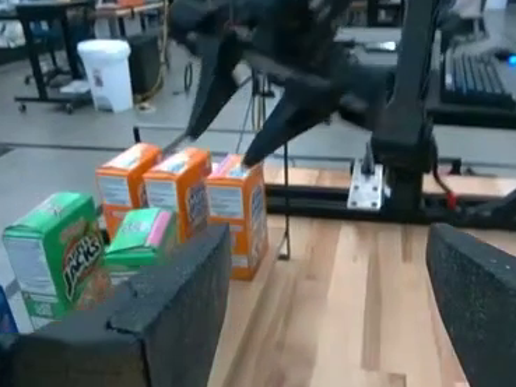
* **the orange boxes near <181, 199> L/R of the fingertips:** left
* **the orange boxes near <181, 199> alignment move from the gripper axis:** left 126 mm / down 143 mm
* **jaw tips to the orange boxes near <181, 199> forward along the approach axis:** 341 mm
